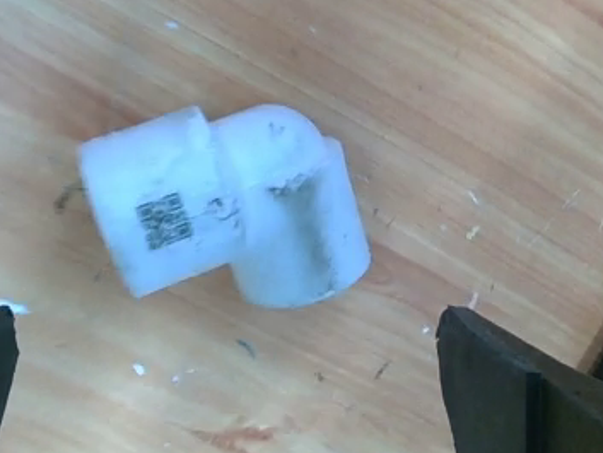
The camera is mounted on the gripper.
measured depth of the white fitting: 0.154 m
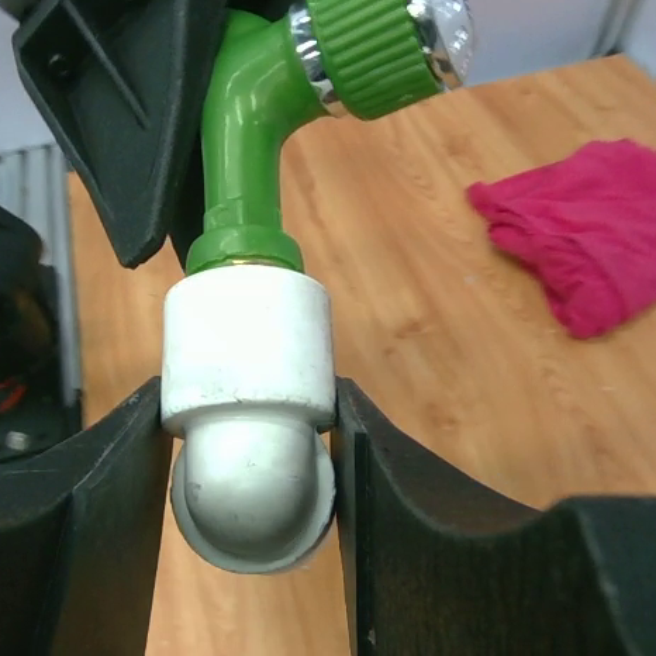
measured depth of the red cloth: 0.546 m
